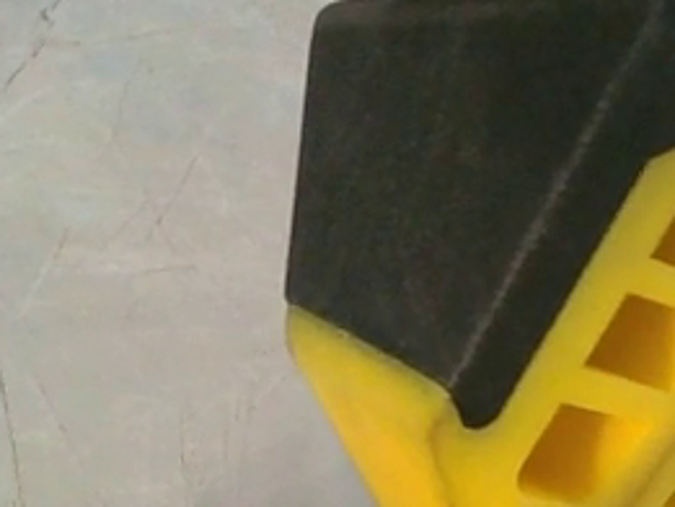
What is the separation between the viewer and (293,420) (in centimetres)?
26.1

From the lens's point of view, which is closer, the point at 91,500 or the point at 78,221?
the point at 91,500

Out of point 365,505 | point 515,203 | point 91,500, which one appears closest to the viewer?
point 515,203

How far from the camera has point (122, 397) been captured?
0.248 m

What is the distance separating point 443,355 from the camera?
8.0 cm

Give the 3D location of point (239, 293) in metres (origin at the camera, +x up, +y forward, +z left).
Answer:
(-0.011, 0.270, 0.025)

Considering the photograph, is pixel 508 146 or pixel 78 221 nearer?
pixel 508 146

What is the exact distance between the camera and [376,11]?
100 millimetres

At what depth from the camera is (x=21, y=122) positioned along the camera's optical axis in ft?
0.874

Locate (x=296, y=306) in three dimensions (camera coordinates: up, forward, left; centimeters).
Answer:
(-0.6, 10.4, 0.4)

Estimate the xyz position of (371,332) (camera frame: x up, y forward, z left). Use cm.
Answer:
(-0.7, 9.0, -0.3)

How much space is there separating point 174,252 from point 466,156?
193 mm

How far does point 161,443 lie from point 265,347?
0.037m

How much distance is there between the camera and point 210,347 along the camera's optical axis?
0.261m

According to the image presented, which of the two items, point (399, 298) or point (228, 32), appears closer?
point (399, 298)

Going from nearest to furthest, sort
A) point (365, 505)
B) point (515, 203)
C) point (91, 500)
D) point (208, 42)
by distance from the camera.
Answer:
1. point (515, 203)
2. point (91, 500)
3. point (365, 505)
4. point (208, 42)

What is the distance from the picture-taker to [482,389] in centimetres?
7.9

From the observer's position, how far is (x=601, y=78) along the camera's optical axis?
7.1 centimetres

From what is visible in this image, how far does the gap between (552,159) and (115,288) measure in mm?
198

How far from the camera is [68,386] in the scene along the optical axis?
24.4cm

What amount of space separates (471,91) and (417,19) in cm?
1.3

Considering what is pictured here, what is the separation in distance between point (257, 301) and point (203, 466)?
47 mm

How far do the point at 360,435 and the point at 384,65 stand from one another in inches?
1.33
